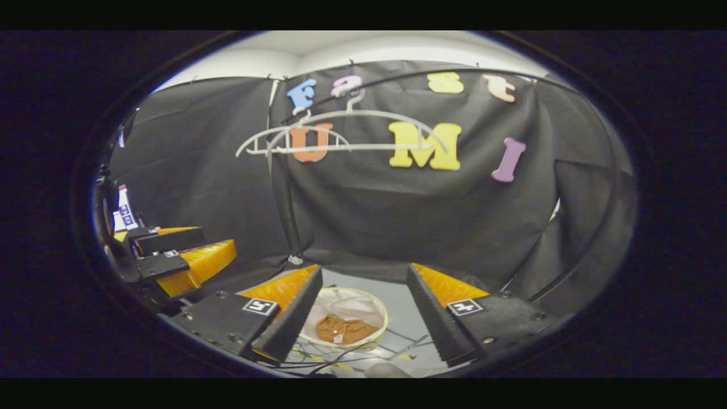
point <500, 179> distance from lens = 22.4 inches.
distance from camera to point <359, 226> = 47.0 inches.
point <270, 236> vs point <476, 112> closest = Point <476, 112>.
3D distance between point <243, 246> and point <359, 226> = 36.2 inches.
point <243, 246> depth estimate = 41.1 inches.
farther target (point <370, 176>, point <262, 305>) = Point <370, 176>.
est. distance point <500, 179> to point <476, 112> = 15.0 inches.
